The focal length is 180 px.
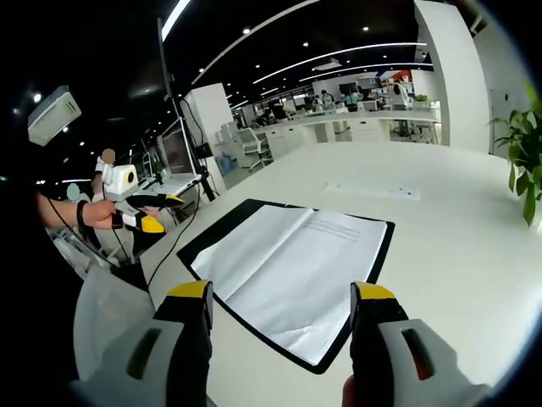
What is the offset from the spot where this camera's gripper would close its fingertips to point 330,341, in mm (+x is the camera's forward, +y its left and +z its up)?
(49, -63, -109)

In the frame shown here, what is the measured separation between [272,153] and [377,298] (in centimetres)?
322.7

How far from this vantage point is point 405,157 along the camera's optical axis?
59.3 centimetres

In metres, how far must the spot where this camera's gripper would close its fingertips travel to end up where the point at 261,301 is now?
0.162

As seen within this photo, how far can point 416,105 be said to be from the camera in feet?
9.433

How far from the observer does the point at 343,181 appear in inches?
21.98

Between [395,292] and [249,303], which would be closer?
[395,292]

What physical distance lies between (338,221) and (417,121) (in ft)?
13.480

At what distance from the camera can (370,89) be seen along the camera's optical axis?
11.890 ft

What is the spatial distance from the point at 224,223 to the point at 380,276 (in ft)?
1.479

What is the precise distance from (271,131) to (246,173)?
3.421 feet

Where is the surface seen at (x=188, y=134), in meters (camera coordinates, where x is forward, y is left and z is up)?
(0.570, 0.336, 0.273)

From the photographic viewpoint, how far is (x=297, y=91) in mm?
4959

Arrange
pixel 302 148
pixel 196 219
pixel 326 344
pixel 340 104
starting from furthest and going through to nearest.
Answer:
1. pixel 340 104
2. pixel 302 148
3. pixel 196 219
4. pixel 326 344

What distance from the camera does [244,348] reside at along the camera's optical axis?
197 mm

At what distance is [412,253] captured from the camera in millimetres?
247

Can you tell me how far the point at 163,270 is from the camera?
402 mm

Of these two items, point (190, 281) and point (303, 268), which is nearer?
point (303, 268)

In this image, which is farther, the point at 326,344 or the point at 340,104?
the point at 340,104

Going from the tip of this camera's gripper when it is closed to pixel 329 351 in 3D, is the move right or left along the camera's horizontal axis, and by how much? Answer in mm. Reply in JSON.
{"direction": "right", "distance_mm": 60}

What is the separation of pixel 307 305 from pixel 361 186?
39.8 cm

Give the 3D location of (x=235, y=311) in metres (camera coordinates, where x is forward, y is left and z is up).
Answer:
(0.256, 0.072, -0.174)

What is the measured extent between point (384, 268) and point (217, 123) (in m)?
4.769

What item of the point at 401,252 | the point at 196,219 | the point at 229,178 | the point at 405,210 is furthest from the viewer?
the point at 229,178

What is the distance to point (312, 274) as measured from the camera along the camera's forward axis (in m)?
0.280

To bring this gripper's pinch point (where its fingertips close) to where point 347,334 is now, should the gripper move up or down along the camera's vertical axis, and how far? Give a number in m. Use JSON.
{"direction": "down", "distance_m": 0.106}

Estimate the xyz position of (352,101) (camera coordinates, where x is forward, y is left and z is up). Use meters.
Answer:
(4.371, -2.247, 3.195)
